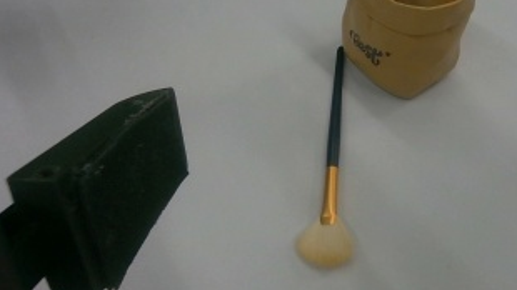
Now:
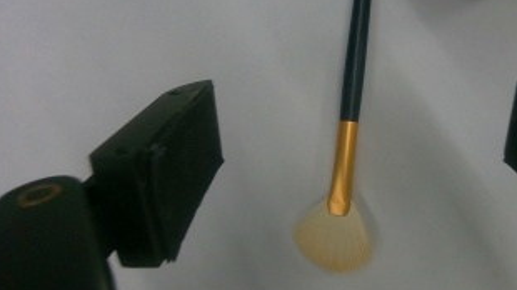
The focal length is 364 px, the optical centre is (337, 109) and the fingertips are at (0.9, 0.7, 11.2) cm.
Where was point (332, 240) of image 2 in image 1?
[324, 242]
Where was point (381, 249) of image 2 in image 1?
[362, 253]
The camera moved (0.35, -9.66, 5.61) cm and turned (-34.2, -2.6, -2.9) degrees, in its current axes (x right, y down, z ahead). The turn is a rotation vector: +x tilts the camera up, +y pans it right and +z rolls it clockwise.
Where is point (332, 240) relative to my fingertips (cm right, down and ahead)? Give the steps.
Same point in image 1: (324, 242)
Lens distortion: small
Corrected for the turn = (324, 242) rotated by (34.2, 2.6, 2.9) degrees = (340, 17)
Disparity in y = 17 - 240 = -223 px
Pixels from centre = 17 - 109 = -92 px
Depth = (focal length * move down - pixels from centre * move ahead) / disparity = (364 * (-9.66) - (-92) * 5.61) / (-223) = (-3516.24 - (-516.12)) / (-223) = -3000.12 / (-223) = 13.5 cm
Right of the camera = (x - centre x) * depth / focal length = (332 - 337) * 13.5 / 364 = -0.2 cm
Down from the camera = (y - centre y) * depth / focal length = (240 - 109) * 13.5 / 364 = 4.9 cm
From the fingertips = (right, down, depth) - fingertips = (-0.2, 4.9, 13.5) - (0.9, 0.7, 11.2) = (-1.1, 4.2, 2.3) cm
Between the fingers? no
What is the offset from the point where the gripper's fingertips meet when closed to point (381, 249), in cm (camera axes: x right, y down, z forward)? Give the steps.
Same point in image 1: (362, 253)
Lens distortion: small
Corrected for the turn = (362, 253) rotated by (34.2, 2.6, 2.9) degrees = (376, 29)
Disparity in y = 29 - 249 = -220 px
Pixels from centre = 29 - 109 = -80 px
Depth = (focal length * move down - pixels from centre * move ahead) / disparity = (364 * (-9.66) - (-80) * 5.61) / (-220) = (-3516.24 - (-448.8)) / (-220) = -3067.44 / (-220) = 13.9 cm
Right of the camera = (x - centre x) * depth / focal length = (381 - 337) * 13.9 / 364 = 1.7 cm
Down from the camera = (y - centre y) * depth / focal length = (249 - 109) * 13.9 / 364 = 5.3 cm
From the fingertips = (right, down, depth) - fingertips = (1.7, 5.3, 13.9) - (0.9, 0.7, 11.2) = (0.8, 4.6, 2.7) cm
Between the fingers? no
